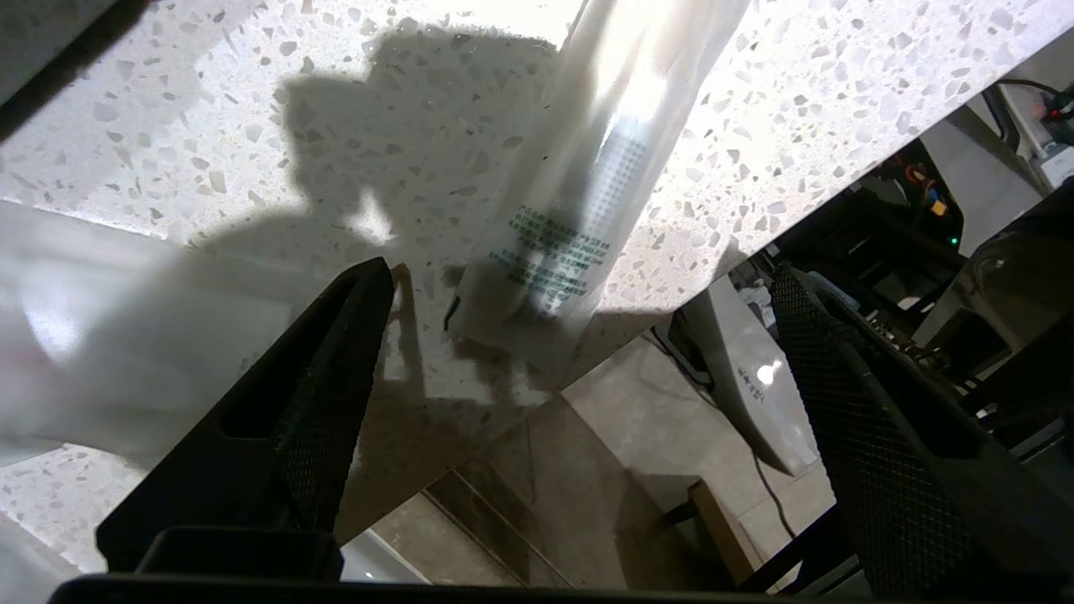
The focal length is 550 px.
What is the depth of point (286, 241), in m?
0.135
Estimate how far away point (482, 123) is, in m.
0.129
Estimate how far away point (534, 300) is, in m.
0.129
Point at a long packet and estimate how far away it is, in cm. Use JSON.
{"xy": [643, 47], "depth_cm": 11.4}
